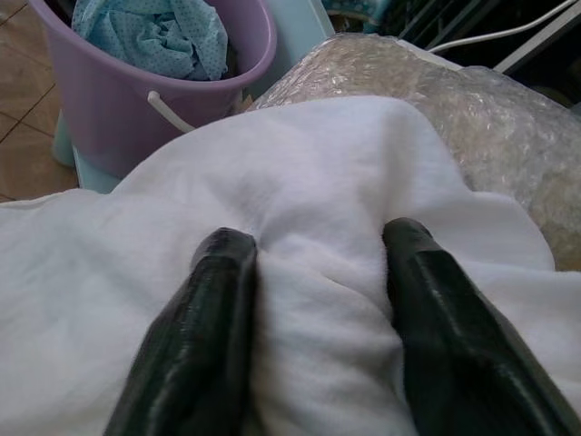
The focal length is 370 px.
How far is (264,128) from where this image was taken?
0.126m

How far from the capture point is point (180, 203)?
113 millimetres

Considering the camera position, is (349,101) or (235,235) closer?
(235,235)

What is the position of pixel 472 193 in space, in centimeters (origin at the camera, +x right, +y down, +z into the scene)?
(5.8, -0.7, 11.7)

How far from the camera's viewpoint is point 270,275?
8.0 centimetres

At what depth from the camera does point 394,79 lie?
194 millimetres

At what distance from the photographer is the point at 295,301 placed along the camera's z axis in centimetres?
7.5

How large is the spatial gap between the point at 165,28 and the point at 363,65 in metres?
0.362

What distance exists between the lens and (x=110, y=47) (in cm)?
43.7

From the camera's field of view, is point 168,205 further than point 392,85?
No

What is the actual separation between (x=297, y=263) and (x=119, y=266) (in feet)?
0.160

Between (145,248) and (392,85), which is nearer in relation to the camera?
(145,248)

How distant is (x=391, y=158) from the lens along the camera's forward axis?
0.354 ft

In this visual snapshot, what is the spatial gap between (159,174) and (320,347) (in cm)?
9.7

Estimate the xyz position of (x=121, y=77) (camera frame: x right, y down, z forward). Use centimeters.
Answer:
(-19.2, -15.4, 41.5)

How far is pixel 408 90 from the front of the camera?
0.621 feet

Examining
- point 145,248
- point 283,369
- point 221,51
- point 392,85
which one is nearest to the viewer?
point 283,369

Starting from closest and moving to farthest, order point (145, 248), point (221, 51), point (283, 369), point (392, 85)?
point (283, 369) → point (145, 248) → point (392, 85) → point (221, 51)

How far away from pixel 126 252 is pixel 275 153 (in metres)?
0.051

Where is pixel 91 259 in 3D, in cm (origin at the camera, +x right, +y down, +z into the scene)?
(-5.6, 1.3, 10.3)

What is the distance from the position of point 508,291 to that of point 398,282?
0.135 feet

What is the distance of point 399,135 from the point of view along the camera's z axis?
11.5cm

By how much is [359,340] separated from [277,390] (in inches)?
0.72
